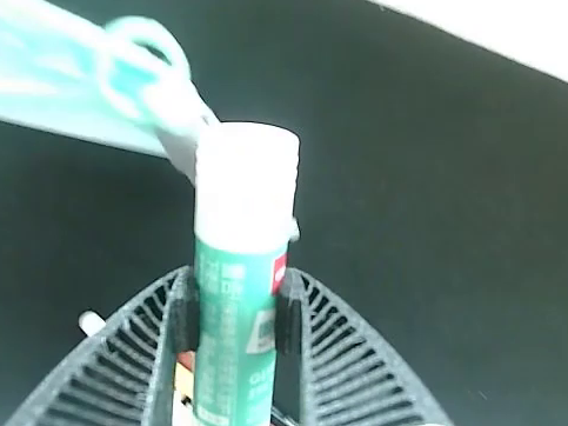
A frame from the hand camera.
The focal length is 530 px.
Input: In this image, which is closer: the point at x=428, y=243 or the point at x=8, y=364?
Output: point at x=8, y=364
Input: What's the camera depth reading for the point at x=74, y=202? Give it in centimeters. Number only.
Output: 34.2
Input: distance from camera to the point at x=561, y=312? Give it in centimeters. Number only.
Output: 33.2
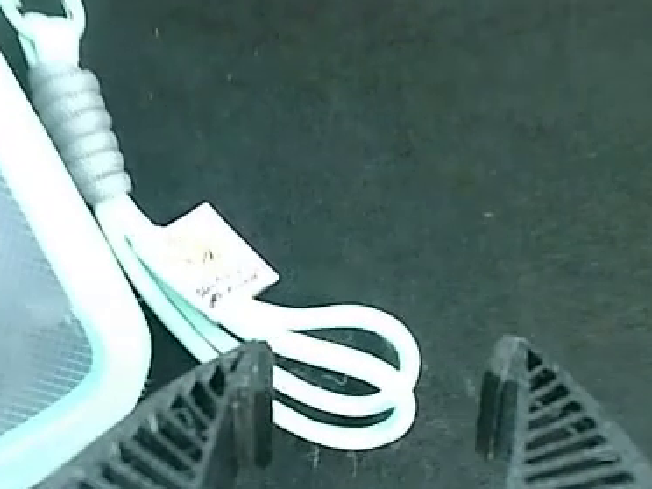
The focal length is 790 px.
Input: In this image, which is closer: the point at x=549, y=419 or the point at x=598, y=379?
Output: point at x=549, y=419
Input: What's the camera depth reading for the point at x=588, y=163? Give it in centimeters. Number only.
Output: 24.4
Input: distance from camera to the point at x=167, y=42? Give it in centimeters. Number only.
Output: 23.4
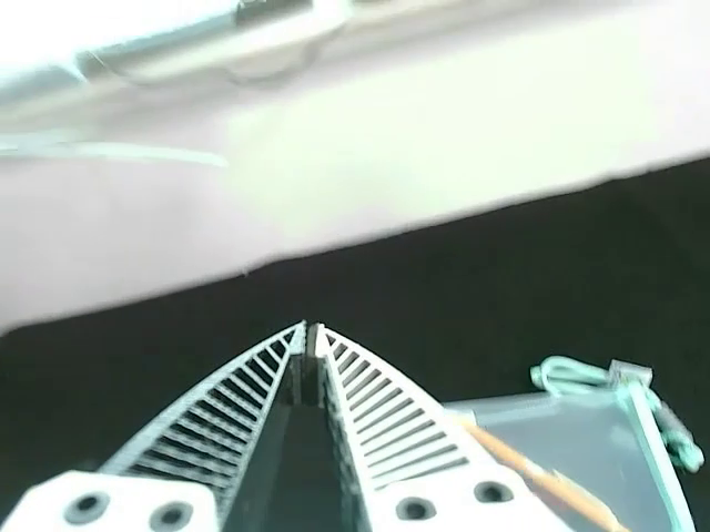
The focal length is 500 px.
Input: In this image, which is closer: the point at x=121, y=227 or the point at x=464, y=49?
Output: point at x=464, y=49
Input: What's the camera depth reading for the point at x=53, y=490? Give it in centimeters. Number only.
Output: 7.4
Input: distance from camera to the point at x=211, y=360? Give it in centimeters. Number only.
Output: 56.9
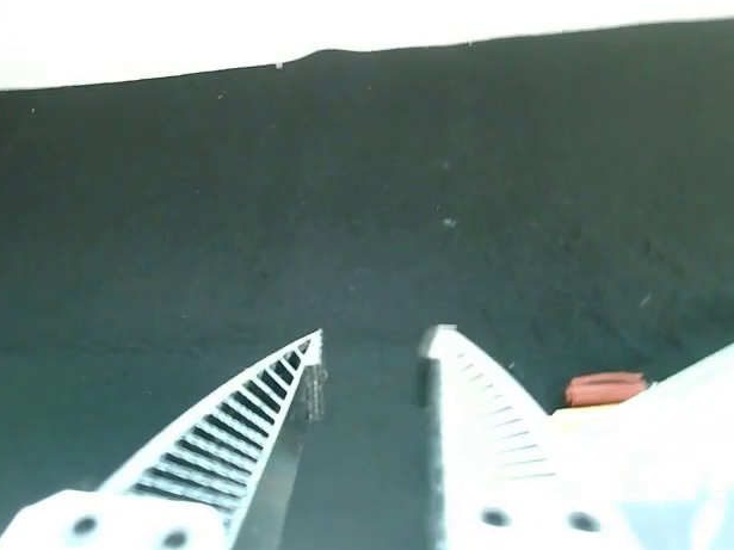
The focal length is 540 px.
Input: In this image, which is closer: the point at x=470, y=69 or the point at x=134, y=506?
Output: point at x=134, y=506
Input: What's the camera depth reading for the point at x=390, y=352? Give it in centimeters. Number only.
Output: 32.5
Input: distance from camera to the point at x=191, y=118? Give it in centimeters. Number only.
Output: 47.2
